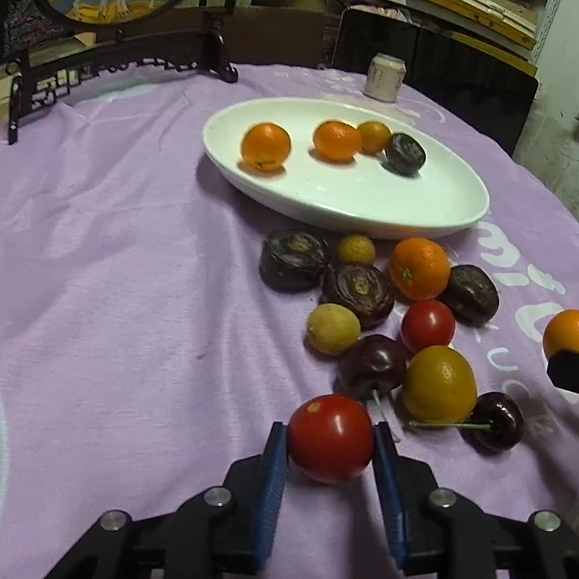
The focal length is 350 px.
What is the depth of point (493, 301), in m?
0.207
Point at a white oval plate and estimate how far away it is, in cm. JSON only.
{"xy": [419, 207], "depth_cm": 28.0}
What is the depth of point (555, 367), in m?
0.140
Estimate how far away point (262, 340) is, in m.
0.169
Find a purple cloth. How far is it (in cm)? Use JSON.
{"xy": [99, 294], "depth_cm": 16.1}
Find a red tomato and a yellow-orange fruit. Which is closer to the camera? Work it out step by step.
Red tomato: at (331, 445), depth ≈ 10.8 cm
Yellow-orange fruit: at (439, 384), depth ≈ 14.6 cm
Depths: 10.8 < 14.6
Answer: red tomato
